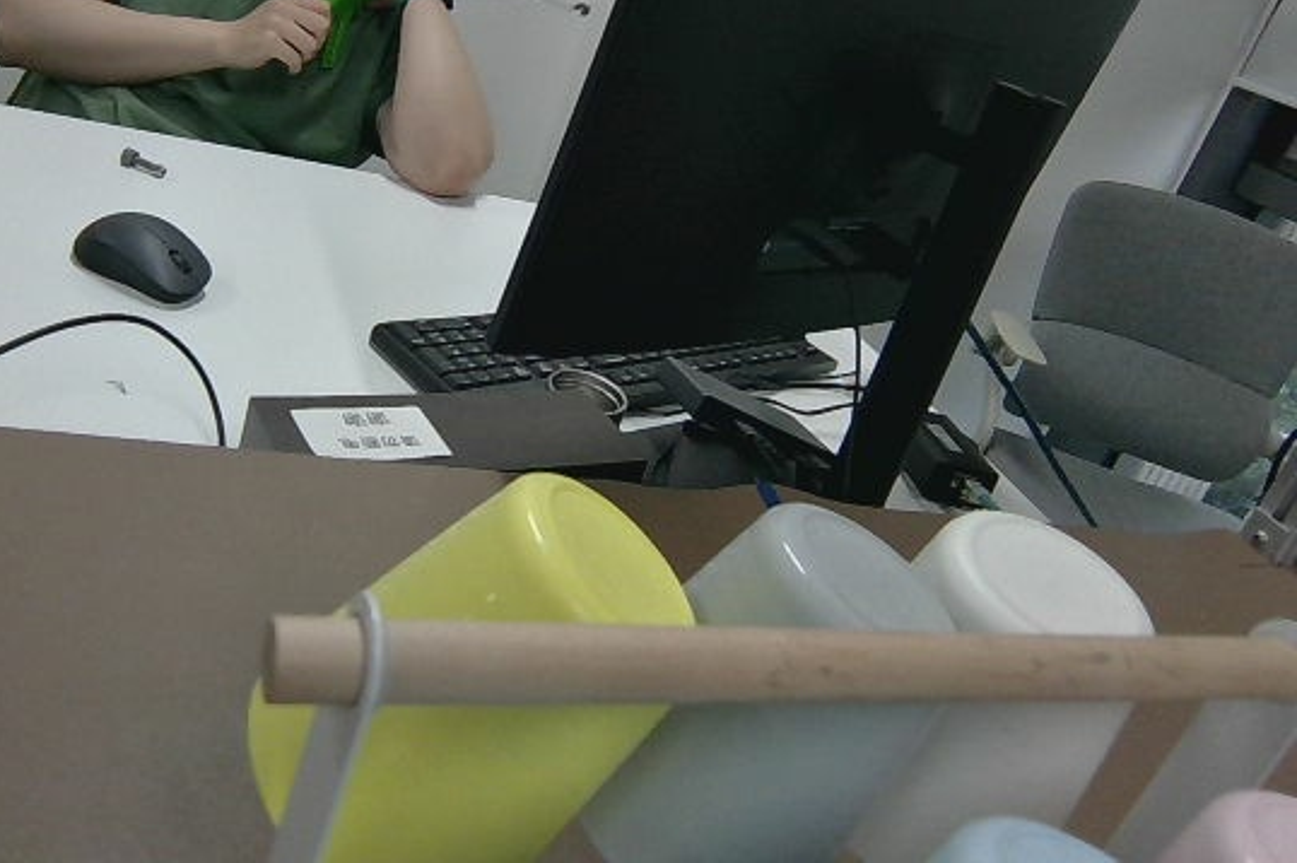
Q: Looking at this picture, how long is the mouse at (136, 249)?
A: I'd put the mouse at (136, 249) at 0.099 meters.
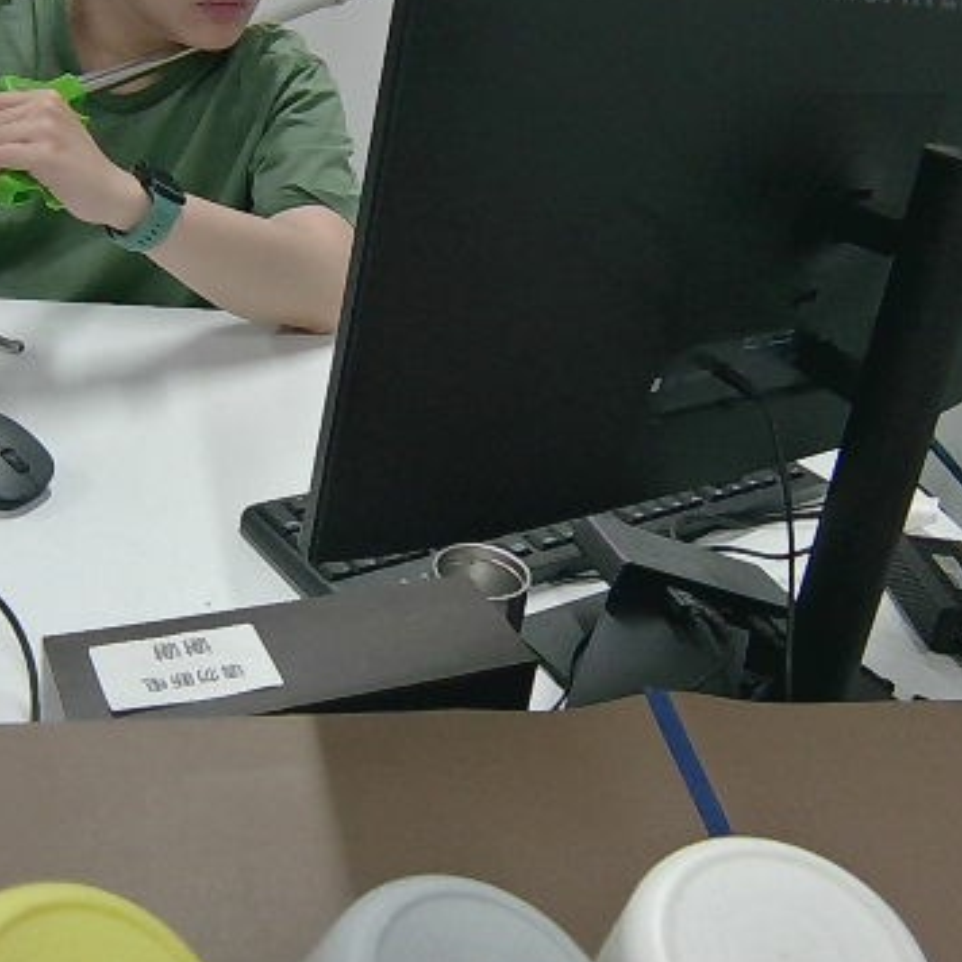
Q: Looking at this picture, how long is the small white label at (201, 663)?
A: I'd put the small white label at (201, 663) at 0.078 meters.
